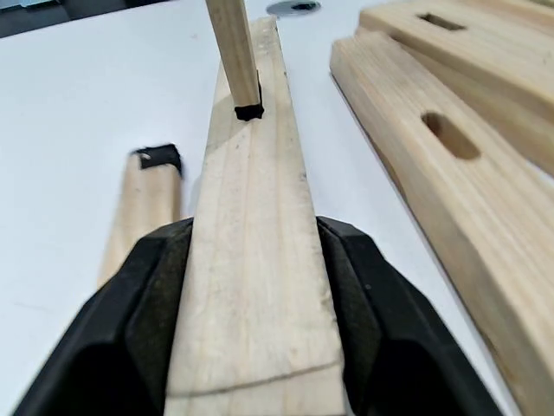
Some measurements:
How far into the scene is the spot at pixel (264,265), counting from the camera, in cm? 7.4 cm
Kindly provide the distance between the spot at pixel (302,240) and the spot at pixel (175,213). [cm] 7.3 cm
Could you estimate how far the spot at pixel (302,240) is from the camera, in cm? 7.7 cm
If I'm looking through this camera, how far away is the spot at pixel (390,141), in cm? 13.8 cm
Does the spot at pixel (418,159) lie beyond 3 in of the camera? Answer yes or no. yes
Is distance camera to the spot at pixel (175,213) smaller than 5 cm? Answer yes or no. no
